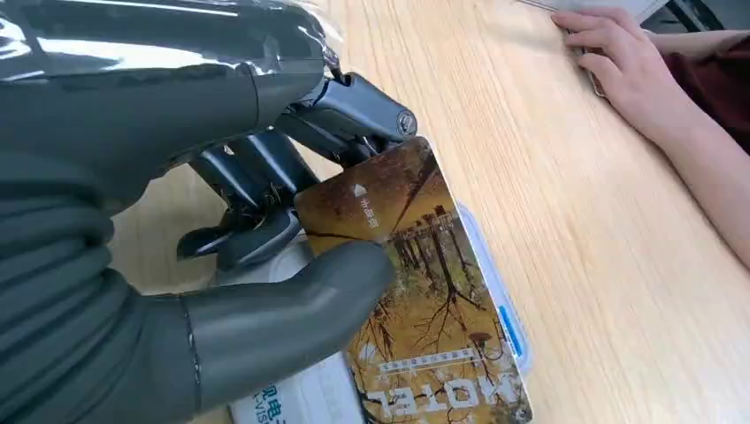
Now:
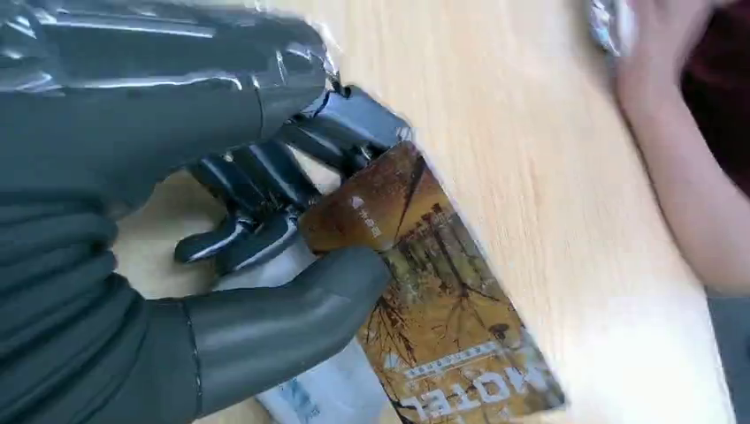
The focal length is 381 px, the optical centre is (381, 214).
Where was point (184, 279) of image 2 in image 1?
hidden
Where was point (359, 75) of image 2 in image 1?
hidden
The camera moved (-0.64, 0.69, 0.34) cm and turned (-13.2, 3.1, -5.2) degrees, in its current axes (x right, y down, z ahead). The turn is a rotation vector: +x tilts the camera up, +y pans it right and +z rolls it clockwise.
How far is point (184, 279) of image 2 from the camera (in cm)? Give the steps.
In image 1: hidden, so can't triangulate
Depth by eye ≈ 15.1 cm
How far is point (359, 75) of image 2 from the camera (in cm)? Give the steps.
In image 1: hidden, so can't triangulate
Depth by eye ≈ 21.4 cm
